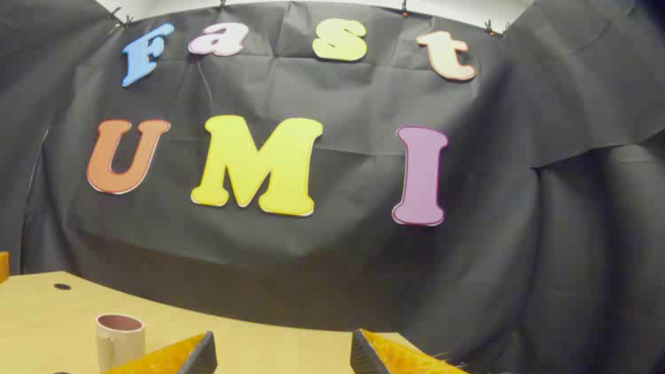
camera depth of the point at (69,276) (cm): 61.0
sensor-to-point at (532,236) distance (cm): 73.9
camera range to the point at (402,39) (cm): 93.6
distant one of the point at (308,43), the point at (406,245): point at (308,43)
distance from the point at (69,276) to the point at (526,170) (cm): 160.8
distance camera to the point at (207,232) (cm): 71.9
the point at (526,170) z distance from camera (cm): 79.3
